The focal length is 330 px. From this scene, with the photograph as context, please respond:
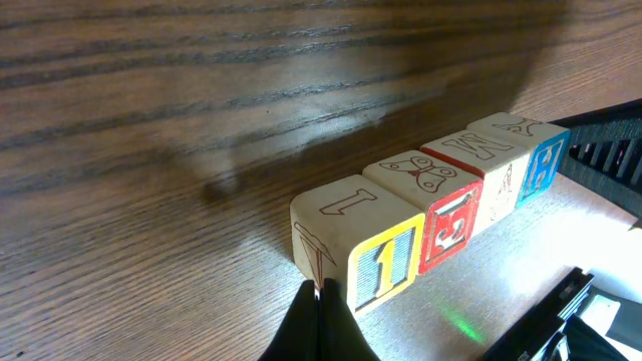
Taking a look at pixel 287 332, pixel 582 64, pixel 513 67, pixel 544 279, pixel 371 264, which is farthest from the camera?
pixel 544 279

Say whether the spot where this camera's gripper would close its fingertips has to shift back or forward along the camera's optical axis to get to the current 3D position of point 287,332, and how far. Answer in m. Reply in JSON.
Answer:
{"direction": "back", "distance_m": 0.029}

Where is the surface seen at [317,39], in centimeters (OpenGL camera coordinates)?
(-0.1, 3.9, -9.0)

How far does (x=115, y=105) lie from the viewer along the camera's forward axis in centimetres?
6.9

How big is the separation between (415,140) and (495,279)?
188mm

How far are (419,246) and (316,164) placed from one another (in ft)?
0.138

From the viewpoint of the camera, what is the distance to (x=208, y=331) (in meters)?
0.108

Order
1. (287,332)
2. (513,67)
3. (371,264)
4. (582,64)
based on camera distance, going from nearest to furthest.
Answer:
(287,332) → (371,264) → (513,67) → (582,64)

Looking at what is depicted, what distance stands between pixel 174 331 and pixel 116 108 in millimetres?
69

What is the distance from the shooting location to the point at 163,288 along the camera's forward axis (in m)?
0.092

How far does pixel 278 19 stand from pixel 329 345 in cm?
7.6

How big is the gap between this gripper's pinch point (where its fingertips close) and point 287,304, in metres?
0.035

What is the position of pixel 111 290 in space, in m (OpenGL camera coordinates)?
(-0.054, -0.028, -0.084)

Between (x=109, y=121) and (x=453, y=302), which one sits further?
(x=453, y=302)

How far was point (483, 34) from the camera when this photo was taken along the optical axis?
0.130m

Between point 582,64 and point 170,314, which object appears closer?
point 170,314

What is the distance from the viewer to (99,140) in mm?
70

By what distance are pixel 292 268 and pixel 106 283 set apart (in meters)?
0.058

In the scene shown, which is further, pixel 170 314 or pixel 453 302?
pixel 453 302

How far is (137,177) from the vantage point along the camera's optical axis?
7.7 centimetres

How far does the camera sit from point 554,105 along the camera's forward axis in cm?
19.5

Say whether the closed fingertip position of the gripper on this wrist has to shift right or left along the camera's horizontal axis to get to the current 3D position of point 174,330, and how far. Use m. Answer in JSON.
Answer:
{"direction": "left", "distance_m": 0.045}

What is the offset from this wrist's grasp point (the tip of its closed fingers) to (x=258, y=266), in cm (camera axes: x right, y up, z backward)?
(-2.0, 0.5, -1.4)

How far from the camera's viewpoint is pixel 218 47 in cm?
7.6

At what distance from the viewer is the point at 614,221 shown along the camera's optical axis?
458 mm

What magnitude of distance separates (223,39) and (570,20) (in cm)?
18.3

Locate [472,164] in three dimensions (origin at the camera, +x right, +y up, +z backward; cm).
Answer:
(5.3, 0.6, -11.5)
